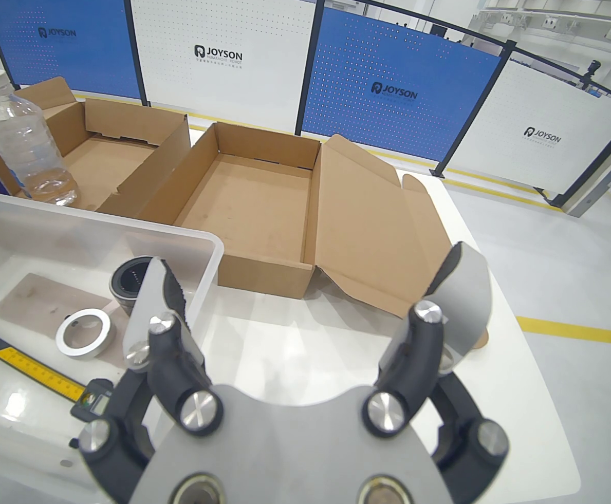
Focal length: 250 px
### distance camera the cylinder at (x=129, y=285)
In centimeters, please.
22.3

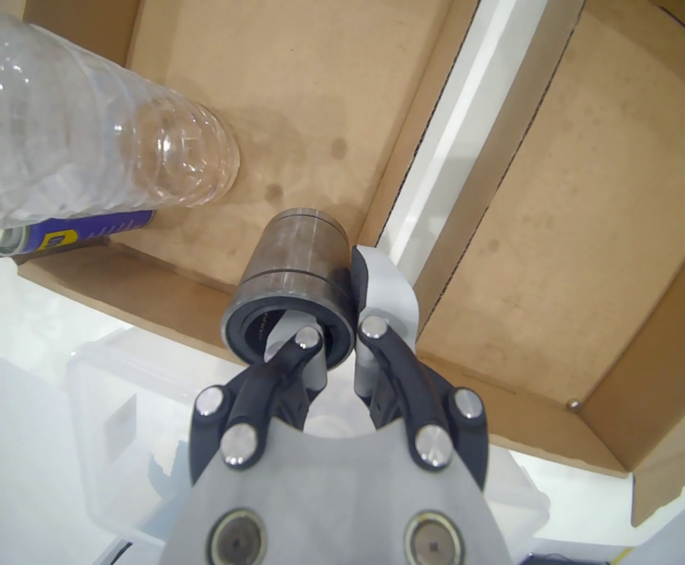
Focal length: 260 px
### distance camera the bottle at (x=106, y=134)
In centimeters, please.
8.2

